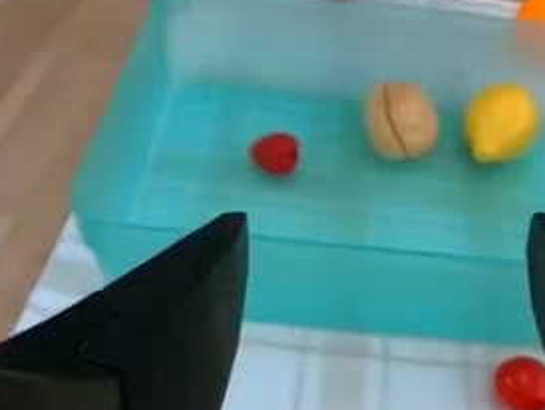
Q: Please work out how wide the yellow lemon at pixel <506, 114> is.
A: 4.2 cm.
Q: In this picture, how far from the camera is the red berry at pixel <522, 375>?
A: 26.6 cm.
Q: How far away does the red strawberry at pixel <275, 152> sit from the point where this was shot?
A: 34.4 cm.
